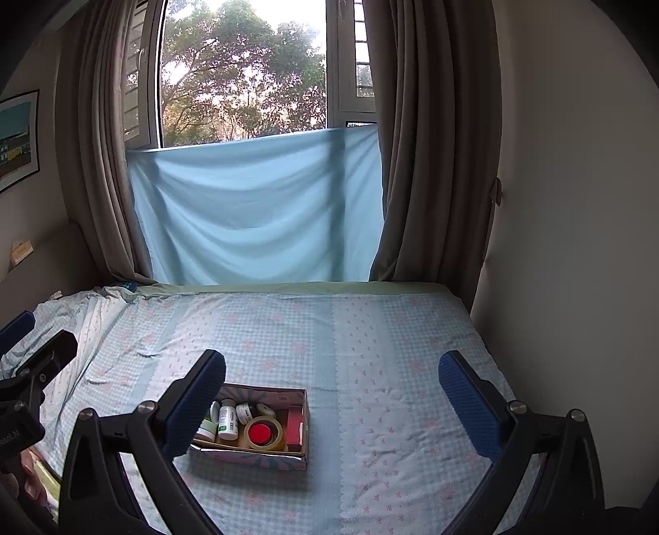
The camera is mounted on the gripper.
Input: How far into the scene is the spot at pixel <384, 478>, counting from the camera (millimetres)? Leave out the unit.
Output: 393
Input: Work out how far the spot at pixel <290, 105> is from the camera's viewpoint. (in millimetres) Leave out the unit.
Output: 824
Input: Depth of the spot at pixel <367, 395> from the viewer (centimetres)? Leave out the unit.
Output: 56.7
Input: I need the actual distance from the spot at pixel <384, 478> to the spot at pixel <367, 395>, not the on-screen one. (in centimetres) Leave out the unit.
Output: 21.5
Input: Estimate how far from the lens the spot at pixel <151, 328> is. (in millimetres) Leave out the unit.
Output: 739
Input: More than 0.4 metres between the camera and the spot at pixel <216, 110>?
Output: Yes
